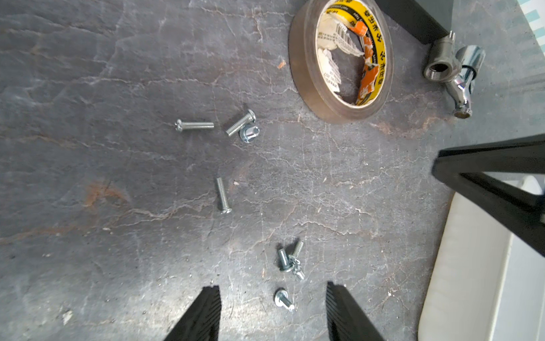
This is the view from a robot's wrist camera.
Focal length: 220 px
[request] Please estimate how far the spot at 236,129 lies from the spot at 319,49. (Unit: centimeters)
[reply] 9.0 centimeters
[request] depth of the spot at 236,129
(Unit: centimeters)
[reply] 14.5 centimeters
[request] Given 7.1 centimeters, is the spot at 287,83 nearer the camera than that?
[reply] Nope
